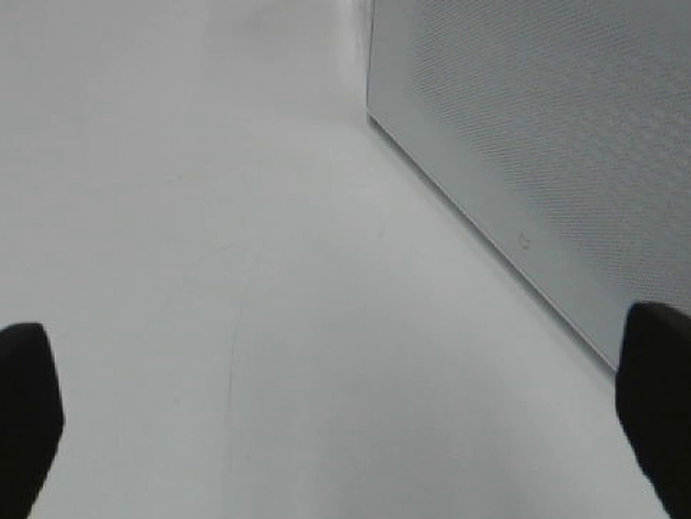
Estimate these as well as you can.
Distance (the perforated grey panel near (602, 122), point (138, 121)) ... 349mm
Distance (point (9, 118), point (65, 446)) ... 282mm
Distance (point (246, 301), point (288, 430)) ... 89mm
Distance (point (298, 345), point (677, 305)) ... 201mm
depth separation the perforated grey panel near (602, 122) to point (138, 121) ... 207mm
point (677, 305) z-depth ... 337mm
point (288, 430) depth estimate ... 383mm
